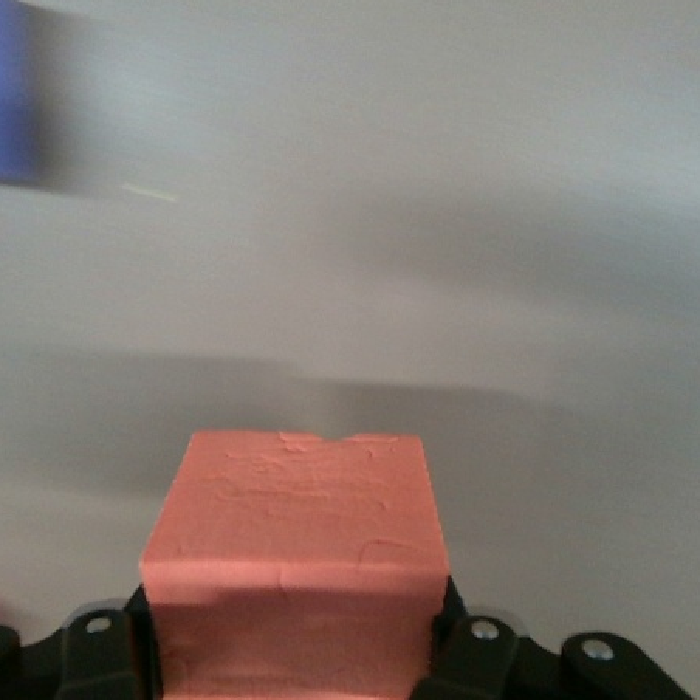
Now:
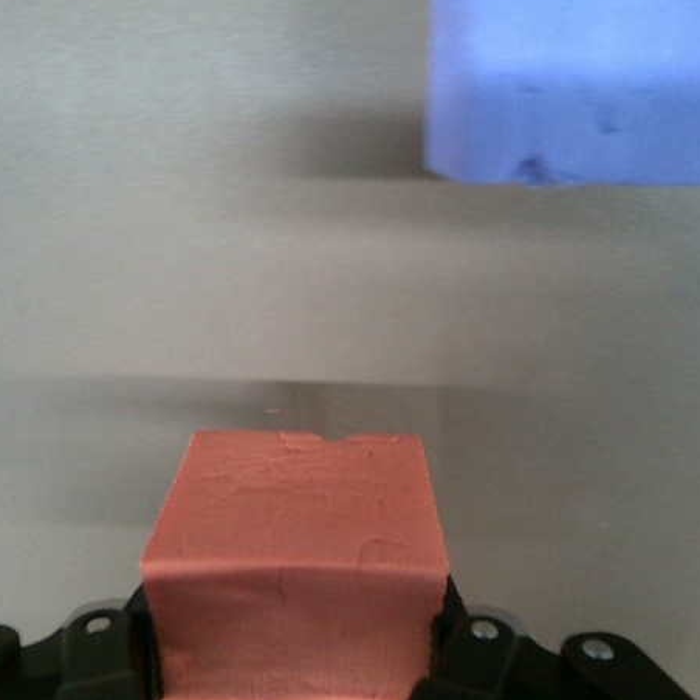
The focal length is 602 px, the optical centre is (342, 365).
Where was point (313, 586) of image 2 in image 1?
moved
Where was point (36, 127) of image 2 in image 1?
out of view
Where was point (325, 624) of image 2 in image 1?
moved
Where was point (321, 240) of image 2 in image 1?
out of view
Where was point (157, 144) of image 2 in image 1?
out of view
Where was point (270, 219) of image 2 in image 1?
out of view
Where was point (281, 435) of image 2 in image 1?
moved
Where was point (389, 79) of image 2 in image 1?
out of view
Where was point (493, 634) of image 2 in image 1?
on the gripper
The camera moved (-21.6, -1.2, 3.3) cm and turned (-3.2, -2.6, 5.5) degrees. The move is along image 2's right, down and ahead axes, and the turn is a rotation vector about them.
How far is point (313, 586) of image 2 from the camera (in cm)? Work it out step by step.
In image 1: it moved, so can't triangulate
Depth by eye ≈ 11.6 cm
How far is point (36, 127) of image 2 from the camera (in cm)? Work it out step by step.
In image 1: out of view, so can't triangulate
Depth by eye ≈ 18.7 cm
